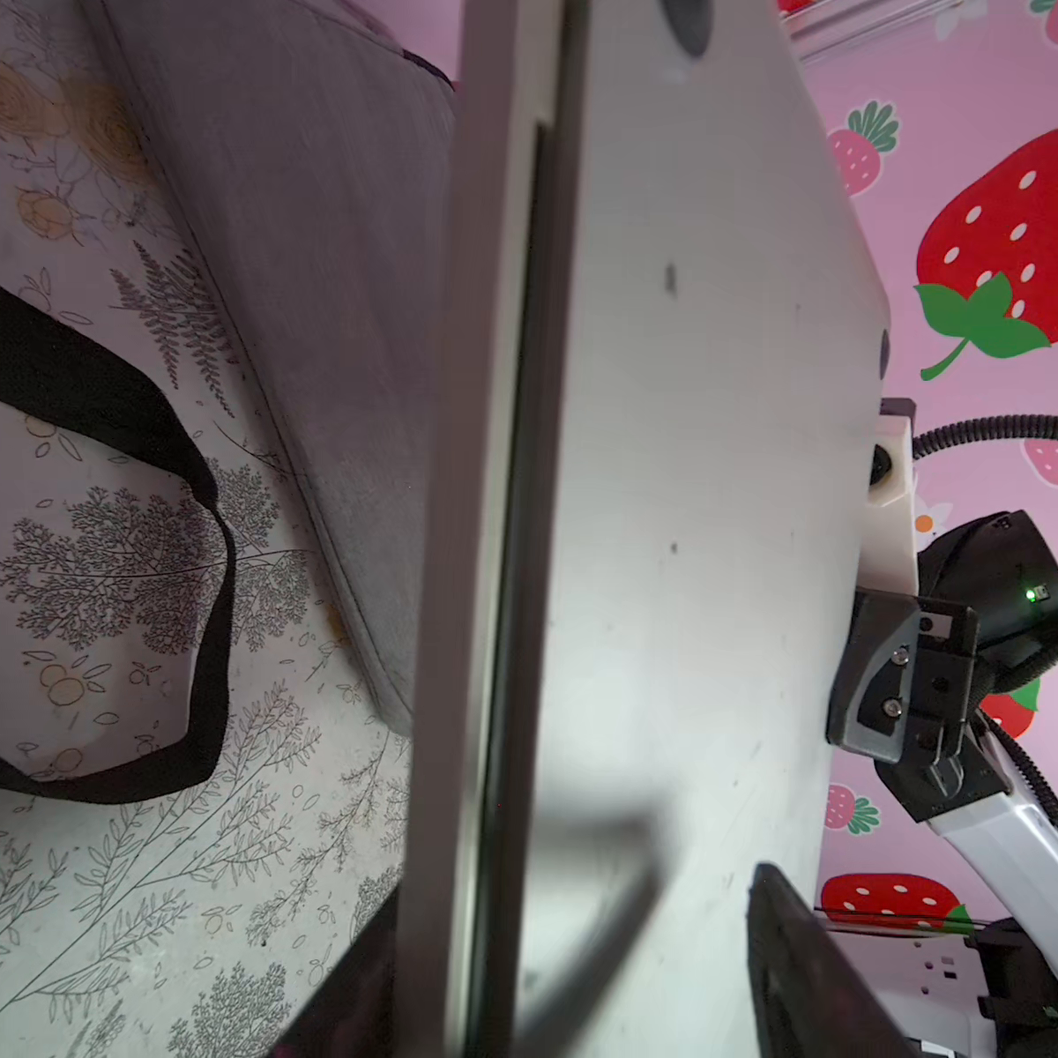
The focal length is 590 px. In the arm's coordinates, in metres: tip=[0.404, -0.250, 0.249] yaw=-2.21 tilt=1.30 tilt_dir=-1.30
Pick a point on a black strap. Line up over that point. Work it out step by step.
Black strap: at (50, 403)
Where the gripper would land: (601, 884)
Gap right in the image ≈ -0.015 m
Gap up in the image ≈ 0.147 m
Image right, in the arm's axes = (cos(yaw), sin(yaw)) = (cos(-2.21), sin(-2.21)) = (-0.597, -0.803)
Image up, in the arm's axes = (-sin(yaw), cos(yaw)) = (0.803, -0.597)
Move = gap right · image right + gap up · image up = -0.015 · (-0.597, -0.803) + 0.147 · (0.803, -0.597) = (0.127, -0.076) m
Target = tip + move = (0.404, -0.250) + (0.127, -0.076) = (0.531, -0.326) m
Distance to move = √(0.127² + (-0.076)²) = 0.148 m
Lined up before the move (within 0.02 m)? 0.148 ≥ 0.02, so no
